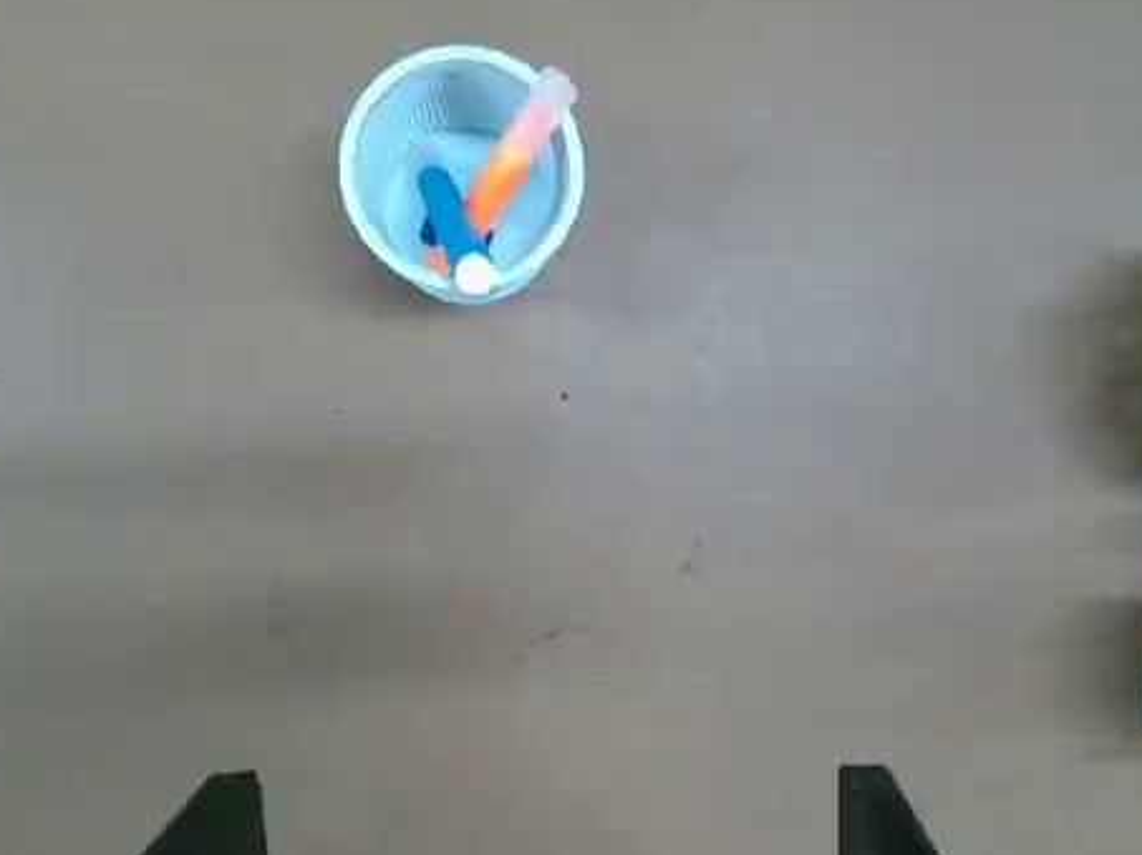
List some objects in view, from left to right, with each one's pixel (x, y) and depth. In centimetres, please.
- light blue cup: [447, 107], 39.3 cm
- blue marker: [472, 268], 34.0 cm
- orange marker: [513, 157], 37.0 cm

